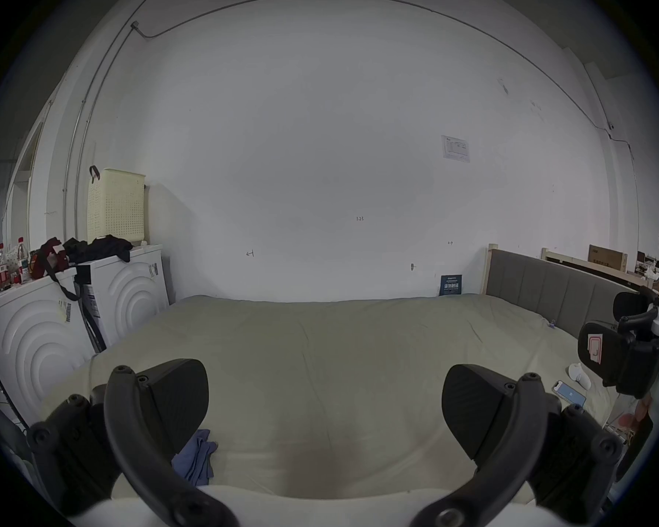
Question: Please identify which of pixel 475,204 and pixel 144,254 is nearest the camera.
Answer: Pixel 144,254.

Question: Please identify which of pixel 403,393 and pixel 409,195 is nearest the camera.
Answer: Pixel 403,393.

Question: I want to know how far pixel 377,173 is from the camera. In cm, please.
Answer: About 111.1 centimeters.

Question: Could you estimate how far pixel 342,149 is from the camera? In cm, please.
Answer: About 108.0 centimeters.

Question: Using depth, how far is pixel 403,393 from pixel 377,173? In cm, please.
Answer: About 108.0 centimeters.

Question: Depth to pixel 399,298, please. In cm, please.
Answer: About 116.6 centimeters.

Question: What's the length of the vector from pixel 399,298 to pixel 144,254? In cm, please.
Answer: About 149.5 centimeters.

